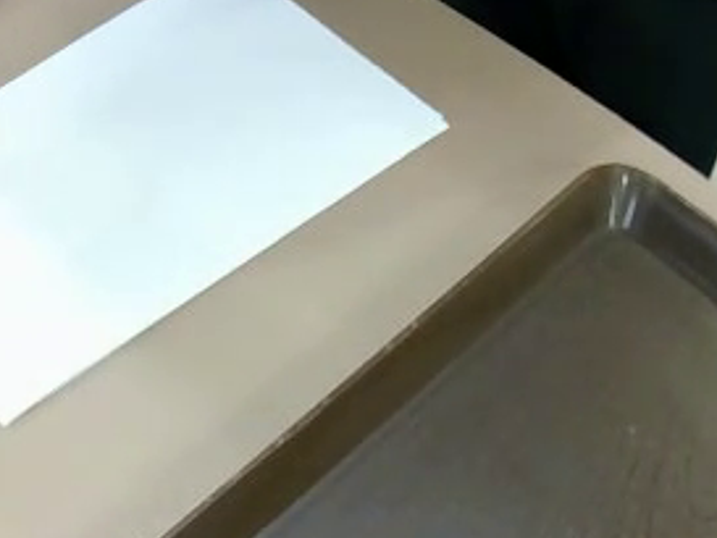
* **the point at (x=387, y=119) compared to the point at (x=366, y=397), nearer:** the point at (x=366, y=397)
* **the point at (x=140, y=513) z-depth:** 416 millimeters
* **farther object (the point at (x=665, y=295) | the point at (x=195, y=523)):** the point at (x=665, y=295)
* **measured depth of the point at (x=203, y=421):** 440 millimeters
